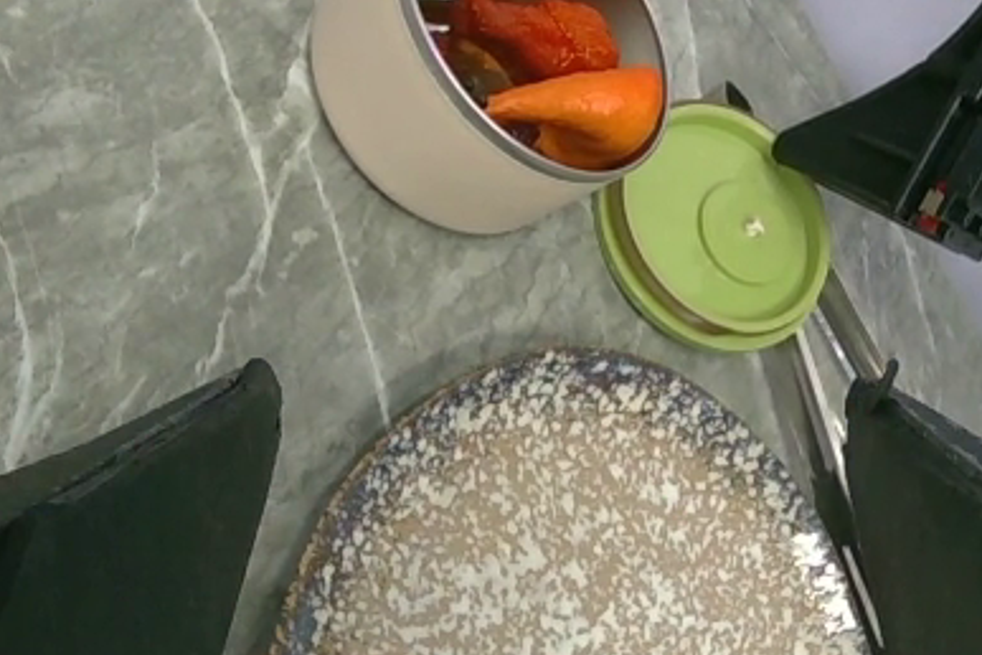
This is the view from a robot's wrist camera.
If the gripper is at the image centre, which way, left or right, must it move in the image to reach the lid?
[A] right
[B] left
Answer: A
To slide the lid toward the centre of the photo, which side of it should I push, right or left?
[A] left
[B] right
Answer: B
